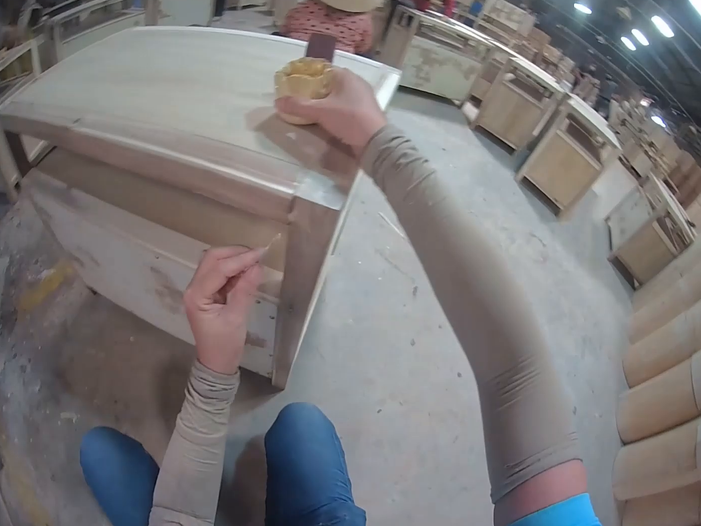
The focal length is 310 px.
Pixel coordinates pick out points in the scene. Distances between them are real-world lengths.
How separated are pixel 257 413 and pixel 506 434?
0.734 m

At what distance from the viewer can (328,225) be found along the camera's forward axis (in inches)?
10.23

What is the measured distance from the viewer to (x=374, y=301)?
1.083 m

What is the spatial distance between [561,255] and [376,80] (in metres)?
1.735

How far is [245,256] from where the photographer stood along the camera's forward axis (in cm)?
25.1

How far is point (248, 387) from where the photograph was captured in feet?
2.396

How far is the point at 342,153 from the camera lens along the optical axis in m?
0.292

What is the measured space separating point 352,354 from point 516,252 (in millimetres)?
1010

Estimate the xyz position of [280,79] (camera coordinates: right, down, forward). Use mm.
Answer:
(-72, -186, 268)

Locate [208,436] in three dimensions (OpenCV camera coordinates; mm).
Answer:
(-148, 179, 258)

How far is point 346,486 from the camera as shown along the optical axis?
47.4 centimetres

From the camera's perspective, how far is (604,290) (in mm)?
1540

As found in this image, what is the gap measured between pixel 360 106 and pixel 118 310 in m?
1.018

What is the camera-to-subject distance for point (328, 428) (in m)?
0.554

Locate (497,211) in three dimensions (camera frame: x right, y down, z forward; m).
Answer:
(0.814, -0.287, 1.563)

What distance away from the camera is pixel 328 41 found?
0.297 metres

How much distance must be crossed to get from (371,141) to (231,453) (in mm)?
803

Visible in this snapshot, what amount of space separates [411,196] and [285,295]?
0.205 meters
